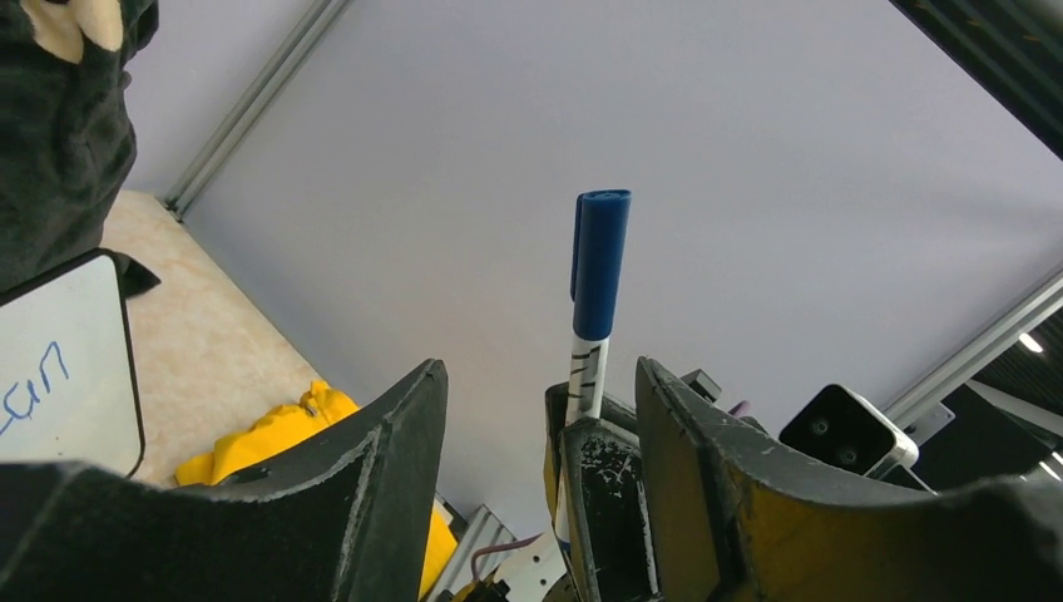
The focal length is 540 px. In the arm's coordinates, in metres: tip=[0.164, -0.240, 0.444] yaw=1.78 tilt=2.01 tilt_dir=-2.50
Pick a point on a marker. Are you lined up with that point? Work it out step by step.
Marker: at (603, 206)
Where the gripper would land, going straight down: (540, 371)
Error right in the picture ≈ -0.020 m (measured in the arm's xy plane; from this camera angle, the point appears right of the landing spot)
Error up in the picture ≈ -0.012 m (measured in the arm's xy plane; from this camera angle, the point appears above the landing spot)
Picture right, in the arm's axes = (cos(yaw), sin(yaw)) = (cos(1.78), sin(1.78)) = (-0.208, 0.978)
Picture up, in the arm's axes = (-sin(yaw), cos(yaw)) = (-0.978, -0.208)
Move = error right * picture right + error up * picture up = -0.020 * (-0.208, 0.978) + (-0.012) * (-0.978, -0.208) = (0.016, -0.017) m
New position = tip + move = (0.164, -0.240) + (0.016, -0.017) = (0.180, -0.257) m
Distance to move = sqrt(0.016^2 + (-0.017)^2) = 0.023 m
Lined up (within 0.02 m)? 0.023 >= 0.02, so no
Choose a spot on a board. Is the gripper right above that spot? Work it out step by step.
Board: at (68, 376)
Where the gripper would land, going straight down: (540, 371)
Error right in the picture ≈ -0.183 m
Error up in the picture ≈ 0.212 m
Picture right, in the arm's axes = (cos(yaw), sin(yaw)) = (cos(1.78), sin(1.78)) = (-0.208, 0.978)
Picture up, in the arm's axes = (-sin(yaw), cos(yaw)) = (-0.978, -0.208)
Move = error right * picture right + error up * picture up = -0.183 * (-0.208, 0.978) + 0.212 * (-0.978, -0.208) = (-0.169, -0.223) m
New position = tip + move = (0.164, -0.240) + (-0.169, -0.223) = (-0.005, -0.463) m
Distance to move = sqrt((-0.169)^2 + (-0.223)^2) = 0.280 m
Lined up (within 0.02 m)? 0.280 >= 0.02, so no
